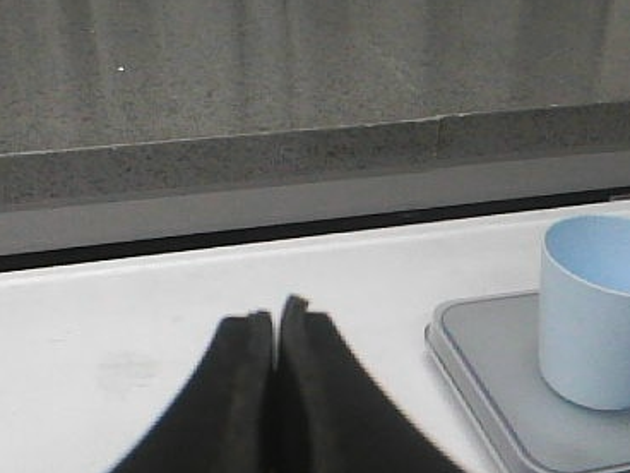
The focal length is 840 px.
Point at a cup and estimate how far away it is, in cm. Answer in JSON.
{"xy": [586, 353], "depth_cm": 42.7}
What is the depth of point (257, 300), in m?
0.59
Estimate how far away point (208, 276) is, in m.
0.62
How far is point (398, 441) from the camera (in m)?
0.08
